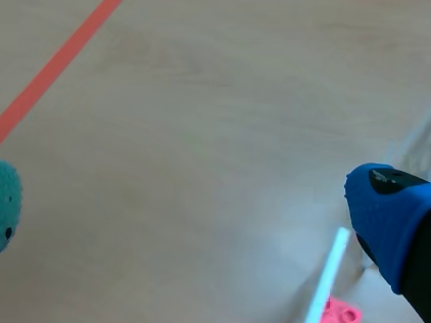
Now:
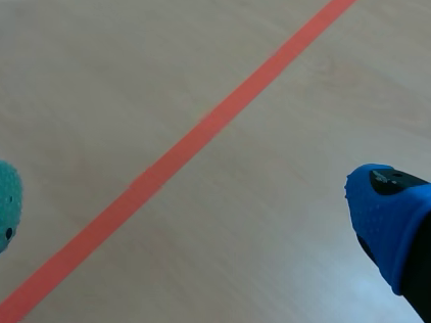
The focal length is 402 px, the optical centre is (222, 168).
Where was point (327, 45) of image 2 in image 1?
[117, 24]
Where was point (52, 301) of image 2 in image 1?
out of view
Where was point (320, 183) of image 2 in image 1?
[122, 145]
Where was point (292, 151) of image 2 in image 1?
[93, 124]
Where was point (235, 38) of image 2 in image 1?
[27, 35]
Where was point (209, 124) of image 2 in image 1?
[9, 118]
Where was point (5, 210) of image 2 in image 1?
on the gripper
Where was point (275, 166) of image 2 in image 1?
[78, 141]
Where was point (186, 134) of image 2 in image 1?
out of view
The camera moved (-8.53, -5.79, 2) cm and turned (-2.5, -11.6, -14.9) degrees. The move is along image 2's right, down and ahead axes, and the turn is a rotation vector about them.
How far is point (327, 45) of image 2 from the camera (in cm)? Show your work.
Same point in image 1: (117, 24)
Lens distortion: small
Without the rotation = (117, 24) rotated by (2.5, 11.6, 14.9) degrees = (241, -4)
Parallax in x = 241 - 327 = -86 px
Pixels from centre = 241 - 222 = 19 px
Depth = (focal length · move right - pixels from centre · move ahead) / parallax = (402 · (-8.53) - 19 · 2) / (-86) = (-3429.06 - 38) / (-86) = -3467.06 / (-86) = 40.3 cm
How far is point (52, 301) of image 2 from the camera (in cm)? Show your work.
Same point in image 1: out of view, so can't triangulate
Depth ≈ 29.2 cm
